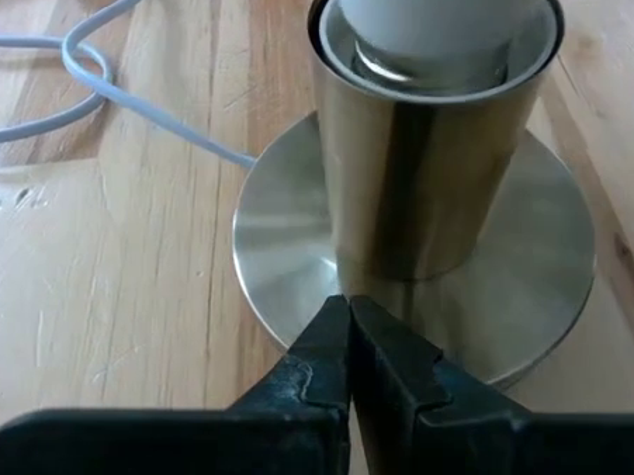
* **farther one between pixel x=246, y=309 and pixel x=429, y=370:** pixel x=246, y=309
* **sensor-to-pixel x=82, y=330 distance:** 13.8cm
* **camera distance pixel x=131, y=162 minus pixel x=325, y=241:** 3.6cm
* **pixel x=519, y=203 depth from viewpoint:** 13.9cm
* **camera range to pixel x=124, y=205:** 16.1cm
